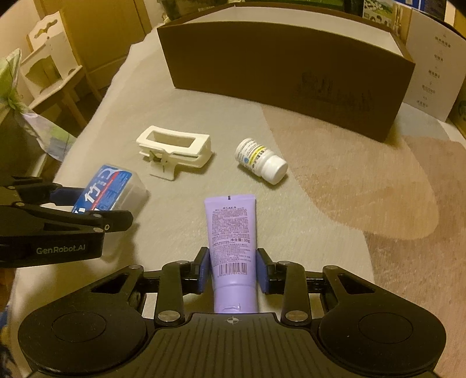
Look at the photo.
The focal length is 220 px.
Input: Direction check: does moving the small white bottle to the brown box located at (351,83) mean going left or right in the image?
Output: Right
Input: in the frame, does the cream clip-like holder located at (167,149) sit left or right of the brown box located at (351,83)?
Output: Left
Input: Which way along the image's horizontal axis does the purple tube need to go to meet the brown box located at (351,83)? Reply with left or right.
Output: Right
Input: vertically in the picture, does the cream clip-like holder located at (167,149) go down or up to reach the brown box located at (351,83)?
Output: Up
Input: Check this for me: is the small white bottle narrower than 2 in?
Output: Yes
